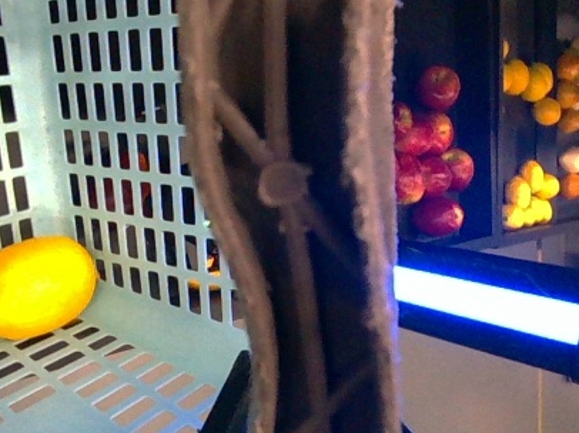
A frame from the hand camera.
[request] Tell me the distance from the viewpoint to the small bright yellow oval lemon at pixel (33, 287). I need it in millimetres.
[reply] Around 311 millimetres
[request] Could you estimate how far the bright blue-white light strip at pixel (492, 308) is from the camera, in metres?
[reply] Around 0.299 metres
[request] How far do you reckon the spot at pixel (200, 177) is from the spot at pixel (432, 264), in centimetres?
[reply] Around 26.6 centimetres
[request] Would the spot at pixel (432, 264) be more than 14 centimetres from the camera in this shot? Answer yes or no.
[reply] Yes
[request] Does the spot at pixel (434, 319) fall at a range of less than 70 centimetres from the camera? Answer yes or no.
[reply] Yes
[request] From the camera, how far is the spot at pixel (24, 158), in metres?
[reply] Around 0.327 metres
